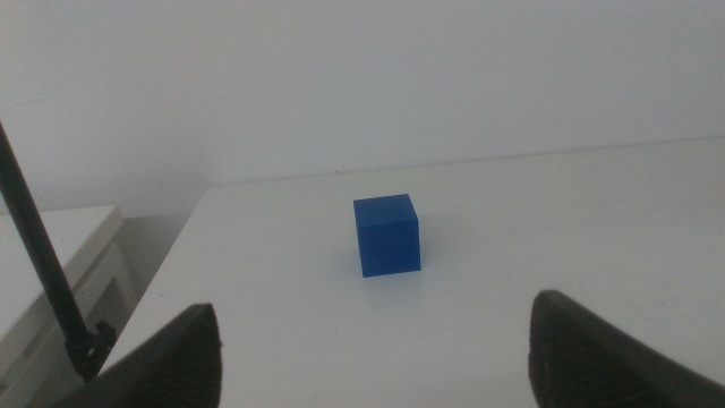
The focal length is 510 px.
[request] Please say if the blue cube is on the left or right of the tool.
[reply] right
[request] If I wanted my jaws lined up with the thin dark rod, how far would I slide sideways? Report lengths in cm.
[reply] 25.8 left
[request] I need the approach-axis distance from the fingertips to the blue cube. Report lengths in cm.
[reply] 28.2
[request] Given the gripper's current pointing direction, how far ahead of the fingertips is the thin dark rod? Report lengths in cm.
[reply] 26.6
